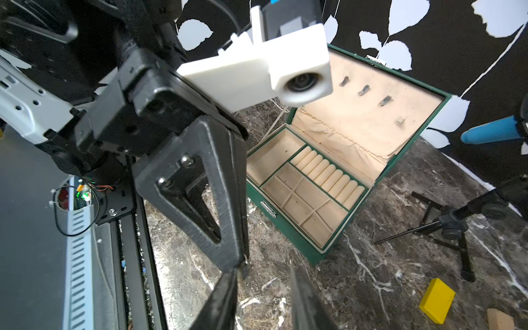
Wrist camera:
vector from the fingertips to the lid, camera axes (x right, y down, z forward), in inches? Answer: [7.1, -5.2, 9.3]
